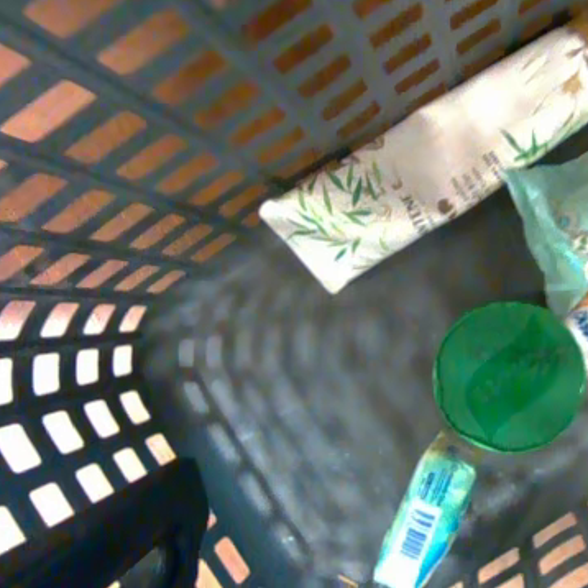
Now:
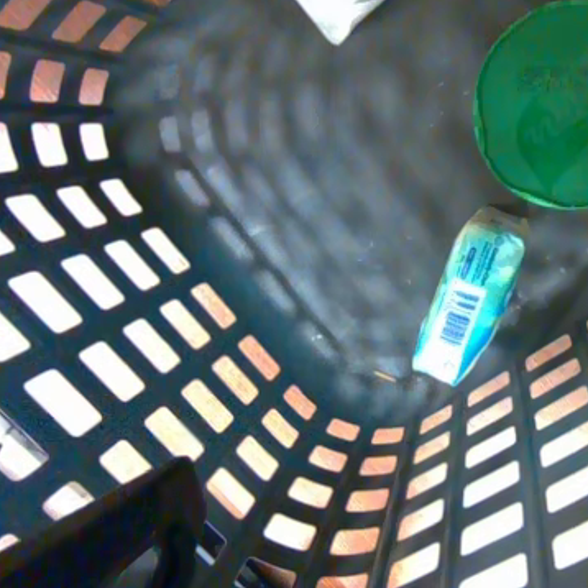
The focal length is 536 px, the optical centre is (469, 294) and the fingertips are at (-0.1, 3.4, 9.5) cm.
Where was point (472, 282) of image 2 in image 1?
[430, 502]
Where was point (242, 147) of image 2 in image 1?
[245, 365]
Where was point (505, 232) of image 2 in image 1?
[459, 460]
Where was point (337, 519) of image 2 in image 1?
out of view
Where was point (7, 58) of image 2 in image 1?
[75, 306]
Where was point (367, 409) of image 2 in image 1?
out of view
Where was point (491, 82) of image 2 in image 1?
[449, 350]
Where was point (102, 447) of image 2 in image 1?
out of view
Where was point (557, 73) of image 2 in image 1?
[498, 350]
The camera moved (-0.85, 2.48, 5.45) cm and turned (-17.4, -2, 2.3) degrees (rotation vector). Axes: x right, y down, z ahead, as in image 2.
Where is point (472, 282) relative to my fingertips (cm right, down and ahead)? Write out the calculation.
Same point in image 1: (430, 502)
Lens distortion: small
Corrected for the turn = (430, 502) rotated by (17.4, 2, -2.3) degrees = (456, 330)
Disparity in y = 330 - 282 = 48 px
Pixels from centre = 330 - 294 = 36 px
Depth = (focal length × move down - pixels from centre × move ahead) / disparity = (536 × 2.48 - 36 × 5.45) / 48 = (1329.28 - 196.2) / 48 = 1133.08 / 48 = 23.6 cm
Right of the camera = (x - centre x) × depth / focal length = (472 - 469) × 23.6 / 536 = 0.1 cm
Down from the camera = (y - centre y) × depth / focal length = (282 - 294) × 23.6 / 536 = -0.5 cm
From the fingertips = (right, down, depth) - fingertips = (0.1, -0.5, 23.6) - (-0.1, 3.4, 9.5) = (0.2, -3.9, 14.1) cm
If I closed now, would that point be between the fingertips? no
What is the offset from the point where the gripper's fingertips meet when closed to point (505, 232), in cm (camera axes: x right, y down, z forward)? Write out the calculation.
Same point in image 1: (459, 460)
Lens distortion: small
Corrected for the turn = (459, 460) rotated by (17.4, 2, -2.3) degrees = (481, 292)
Disparity in y = 292 - 232 = 60 px
Pixels from centre = 292 - 294 = -2 px
Depth = (focal length × move down - pixels from centre × move ahead) / disparity = (536 × 2.48 - (-2) × 5.45) / 60 = (1329.28 - (-10.9)) / 60 = 1340.18 / 60 = 22.3 cm
Right of the camera = (x - centre x) × depth / focal length = (505 - 469) × 22.3 / 536 = 1.5 cm
Down from the camera = (y - centre y) × depth / focal length = (232 - 294) × 22.3 / 536 = -2.6 cm
From the fingertips = (right, down, depth) - fingertips = (1.5, -2.6, 22.3) - (-0.1, 3.4, 9.5) = (1.6, -6.0, 12.8) cm
If I closed now, would that point be between the fingertips? no
